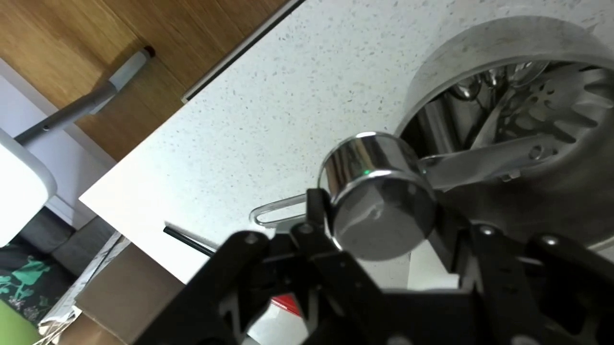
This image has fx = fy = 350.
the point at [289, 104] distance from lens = 37 cm
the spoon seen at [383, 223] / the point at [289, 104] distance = 24 cm
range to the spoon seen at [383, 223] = 15 cm
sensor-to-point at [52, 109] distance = 188 cm
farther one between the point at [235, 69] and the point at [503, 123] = The point at [235, 69]
